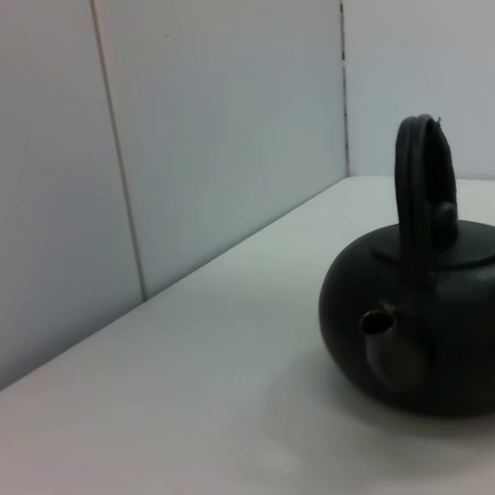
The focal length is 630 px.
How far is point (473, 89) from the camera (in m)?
0.706
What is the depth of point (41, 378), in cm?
43.6
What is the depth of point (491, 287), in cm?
31.2
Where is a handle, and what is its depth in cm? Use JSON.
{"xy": [431, 213], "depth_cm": 33.4}
